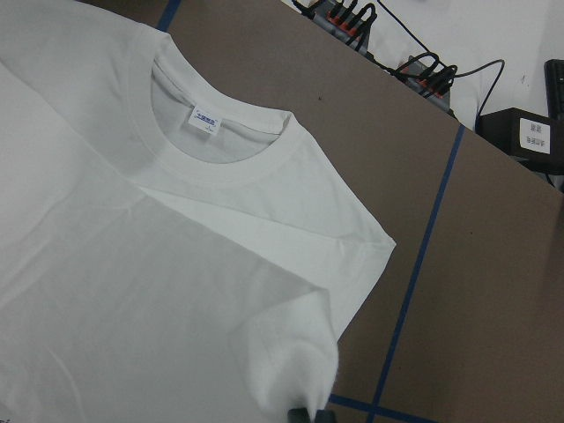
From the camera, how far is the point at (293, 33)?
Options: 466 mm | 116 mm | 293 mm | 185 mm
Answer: 466 mm
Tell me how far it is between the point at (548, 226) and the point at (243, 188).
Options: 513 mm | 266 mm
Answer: 513 mm
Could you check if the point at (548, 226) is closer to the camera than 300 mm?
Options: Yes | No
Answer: No
